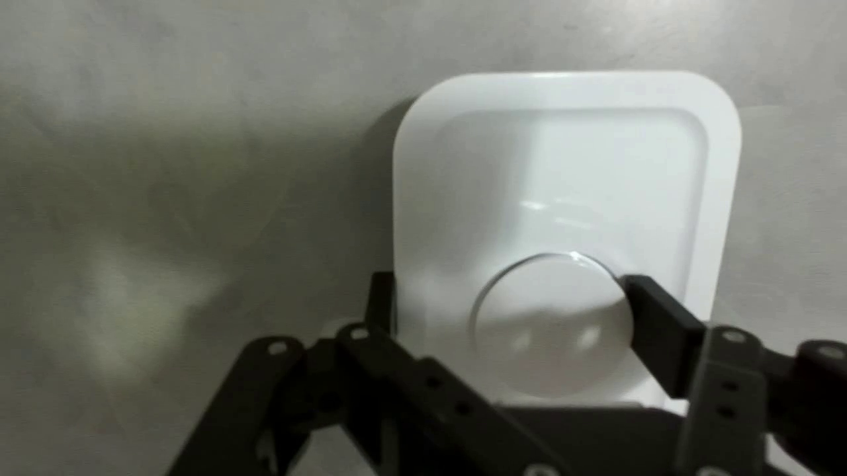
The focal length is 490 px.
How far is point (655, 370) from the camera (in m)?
0.142
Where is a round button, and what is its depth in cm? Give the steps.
Position in the image: (551, 319)
Endpoints: (481, 357), (624, 294)
Size in pixels = sqrt((624 - 481)^2 + (357 - 294)^2) = 156 px
True size: about 5.3 cm
Depth = focal length * true size / size in pixels = 490 * 5.3 / 156 = 16.6 cm
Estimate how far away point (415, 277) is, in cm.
16.4
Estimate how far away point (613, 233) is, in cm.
16.1
